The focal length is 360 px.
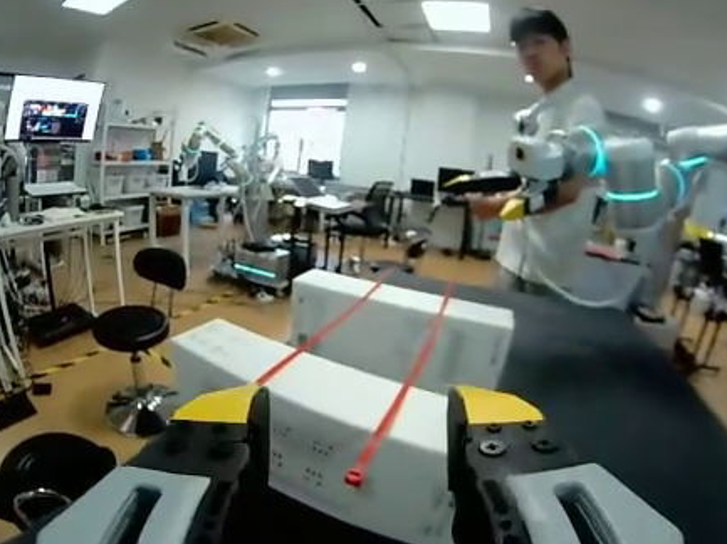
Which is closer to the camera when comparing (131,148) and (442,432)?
(442,432)

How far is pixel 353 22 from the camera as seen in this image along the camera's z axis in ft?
9.91

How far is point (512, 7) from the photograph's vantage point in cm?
222.6

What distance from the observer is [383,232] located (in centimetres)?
336.2

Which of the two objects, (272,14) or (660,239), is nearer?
(660,239)

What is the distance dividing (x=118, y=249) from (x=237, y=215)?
3.23m

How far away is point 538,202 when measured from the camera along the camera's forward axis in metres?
0.51

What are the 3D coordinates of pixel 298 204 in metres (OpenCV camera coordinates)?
(-0.485, -0.498, 2.567)

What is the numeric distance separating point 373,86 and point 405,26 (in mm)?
2089

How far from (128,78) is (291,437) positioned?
5098mm

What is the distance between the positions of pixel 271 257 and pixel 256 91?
4460mm

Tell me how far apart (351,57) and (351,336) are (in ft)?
14.93

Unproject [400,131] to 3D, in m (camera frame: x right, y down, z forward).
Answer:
(0.568, -2.126, 5.104)

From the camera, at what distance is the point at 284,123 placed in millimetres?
5652

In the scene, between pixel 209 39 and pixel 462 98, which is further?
pixel 462 98

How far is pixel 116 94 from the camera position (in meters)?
3.34

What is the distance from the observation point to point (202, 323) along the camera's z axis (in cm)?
214.4

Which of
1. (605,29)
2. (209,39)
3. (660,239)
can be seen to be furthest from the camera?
(209,39)

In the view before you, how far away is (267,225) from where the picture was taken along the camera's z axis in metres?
3.08

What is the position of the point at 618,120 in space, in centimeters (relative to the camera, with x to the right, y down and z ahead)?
(381.1, -214.1, 391.3)

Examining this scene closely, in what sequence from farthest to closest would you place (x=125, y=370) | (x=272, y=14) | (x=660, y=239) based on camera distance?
(x=272, y=14)
(x=660, y=239)
(x=125, y=370)

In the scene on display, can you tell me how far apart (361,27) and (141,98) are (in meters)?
3.07

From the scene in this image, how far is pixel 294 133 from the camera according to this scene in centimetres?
564.6
